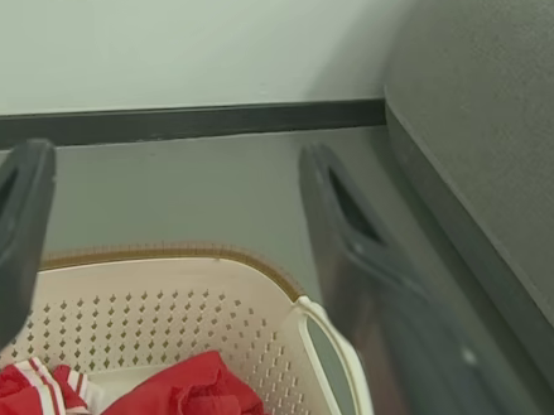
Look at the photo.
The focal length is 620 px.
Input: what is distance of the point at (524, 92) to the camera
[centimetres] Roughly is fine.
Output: The point at (524, 92) is at a depth of 56 cm.
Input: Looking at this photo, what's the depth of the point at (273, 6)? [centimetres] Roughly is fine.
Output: The point at (273, 6) lies at roughly 65 cm from the camera.
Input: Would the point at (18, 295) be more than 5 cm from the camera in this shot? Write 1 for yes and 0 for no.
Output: 1
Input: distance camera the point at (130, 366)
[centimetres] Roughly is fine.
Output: The point at (130, 366) has a depth from the camera of 52 cm.
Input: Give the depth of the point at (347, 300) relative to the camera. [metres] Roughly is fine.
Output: Relative to the camera, the point at (347, 300) sits at a depth of 0.09 m.
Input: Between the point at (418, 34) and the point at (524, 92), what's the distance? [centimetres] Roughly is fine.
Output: The straight-line distance between the point at (418, 34) and the point at (524, 92) is 15 cm.
